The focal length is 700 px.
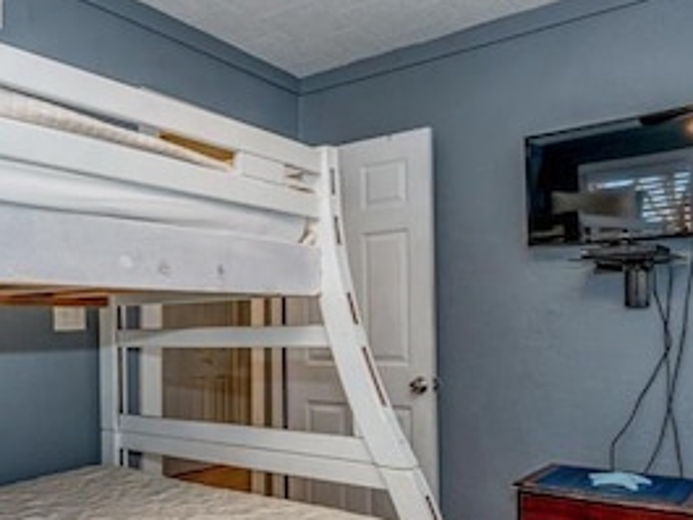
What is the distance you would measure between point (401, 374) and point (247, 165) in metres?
1.65

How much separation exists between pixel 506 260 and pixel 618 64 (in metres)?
0.87

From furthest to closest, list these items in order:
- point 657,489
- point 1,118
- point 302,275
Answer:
point 657,489 → point 302,275 → point 1,118

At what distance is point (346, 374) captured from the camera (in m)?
1.88

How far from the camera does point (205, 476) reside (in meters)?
3.27

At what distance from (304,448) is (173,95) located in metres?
1.74

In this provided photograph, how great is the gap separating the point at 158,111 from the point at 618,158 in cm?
181

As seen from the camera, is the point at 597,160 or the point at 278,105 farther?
the point at 278,105

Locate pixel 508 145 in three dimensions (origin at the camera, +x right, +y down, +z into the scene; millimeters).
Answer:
(691, -476, 3047)

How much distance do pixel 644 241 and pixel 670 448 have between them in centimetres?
77

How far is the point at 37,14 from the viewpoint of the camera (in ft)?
8.46

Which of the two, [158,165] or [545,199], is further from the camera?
[545,199]

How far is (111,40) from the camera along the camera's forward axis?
111 inches

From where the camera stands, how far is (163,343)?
2.49 m

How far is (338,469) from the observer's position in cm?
191

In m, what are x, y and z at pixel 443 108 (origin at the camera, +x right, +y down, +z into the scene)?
(0.44, -0.67, 3.25)

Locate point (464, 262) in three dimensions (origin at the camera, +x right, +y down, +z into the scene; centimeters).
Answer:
(52, 2, 312)

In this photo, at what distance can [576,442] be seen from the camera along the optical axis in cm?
273

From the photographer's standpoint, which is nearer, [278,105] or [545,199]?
[545,199]

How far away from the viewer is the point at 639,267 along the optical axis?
260 centimetres

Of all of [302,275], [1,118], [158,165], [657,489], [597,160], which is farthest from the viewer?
[597,160]

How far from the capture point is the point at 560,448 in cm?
277

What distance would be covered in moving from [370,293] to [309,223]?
1385mm
